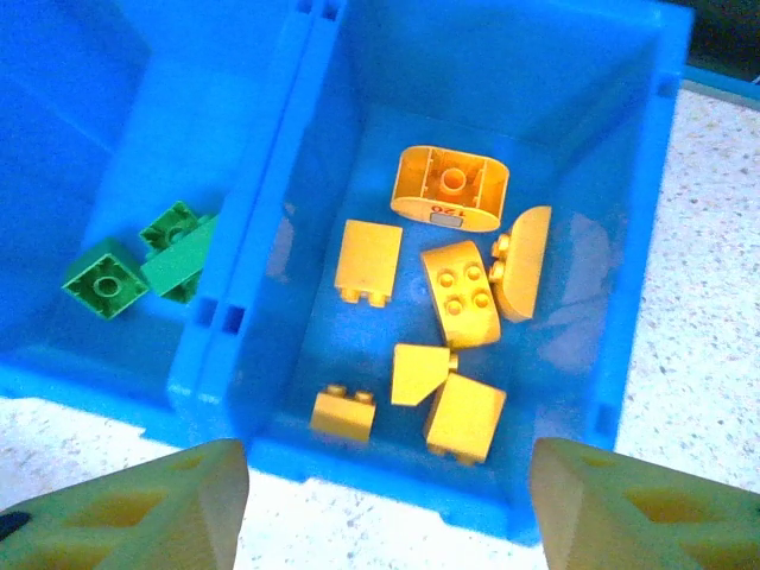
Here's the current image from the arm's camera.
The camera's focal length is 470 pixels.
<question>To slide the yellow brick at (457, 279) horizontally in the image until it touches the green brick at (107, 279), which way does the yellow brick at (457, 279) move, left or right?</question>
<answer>Left.</answer>
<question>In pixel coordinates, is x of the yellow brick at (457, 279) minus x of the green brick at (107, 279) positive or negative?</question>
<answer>Positive.</answer>
